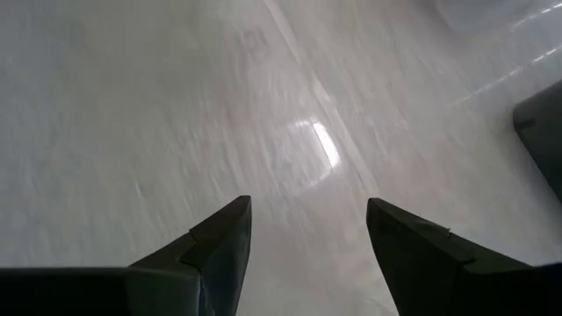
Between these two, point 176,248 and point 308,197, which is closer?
point 176,248

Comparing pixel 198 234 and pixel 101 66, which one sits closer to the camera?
pixel 198 234

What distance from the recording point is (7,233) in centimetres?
24.1

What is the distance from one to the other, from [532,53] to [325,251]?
10.95 inches

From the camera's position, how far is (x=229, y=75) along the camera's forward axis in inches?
10.54

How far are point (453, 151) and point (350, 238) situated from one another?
0.123m

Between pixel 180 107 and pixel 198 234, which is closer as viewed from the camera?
pixel 198 234

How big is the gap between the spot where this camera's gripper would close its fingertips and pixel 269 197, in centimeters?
14.1

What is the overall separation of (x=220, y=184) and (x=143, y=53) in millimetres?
150

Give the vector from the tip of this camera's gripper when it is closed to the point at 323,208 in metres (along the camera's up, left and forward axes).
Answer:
(-0.024, -0.024, 0.137)

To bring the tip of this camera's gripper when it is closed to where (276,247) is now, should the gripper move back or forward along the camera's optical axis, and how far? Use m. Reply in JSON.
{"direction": "forward", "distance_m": 0.131}

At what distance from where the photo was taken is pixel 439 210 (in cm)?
24.6

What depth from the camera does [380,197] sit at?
248mm

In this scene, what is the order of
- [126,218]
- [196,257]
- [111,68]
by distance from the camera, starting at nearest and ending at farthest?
[196,257] → [126,218] → [111,68]

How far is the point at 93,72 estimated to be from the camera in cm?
26.8

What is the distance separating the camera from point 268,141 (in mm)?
256

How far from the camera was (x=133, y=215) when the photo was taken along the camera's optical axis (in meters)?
0.244

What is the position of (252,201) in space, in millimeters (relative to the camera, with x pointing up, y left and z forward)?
(-36, 28, 247)

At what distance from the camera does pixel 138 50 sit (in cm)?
27.2

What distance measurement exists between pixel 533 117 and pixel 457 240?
0.247 m

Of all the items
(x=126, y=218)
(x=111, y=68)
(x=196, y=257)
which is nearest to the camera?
(x=196, y=257)

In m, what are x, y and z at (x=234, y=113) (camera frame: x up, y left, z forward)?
(0.042, 0.045, 0.261)

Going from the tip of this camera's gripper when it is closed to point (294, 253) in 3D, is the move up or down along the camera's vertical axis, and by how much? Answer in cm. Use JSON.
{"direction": "down", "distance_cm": 6.1}

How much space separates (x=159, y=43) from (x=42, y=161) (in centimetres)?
15.2

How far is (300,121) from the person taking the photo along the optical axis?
260 mm

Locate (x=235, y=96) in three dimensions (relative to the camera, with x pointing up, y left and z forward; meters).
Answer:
(0.059, 0.045, 0.264)

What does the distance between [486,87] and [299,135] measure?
184 millimetres
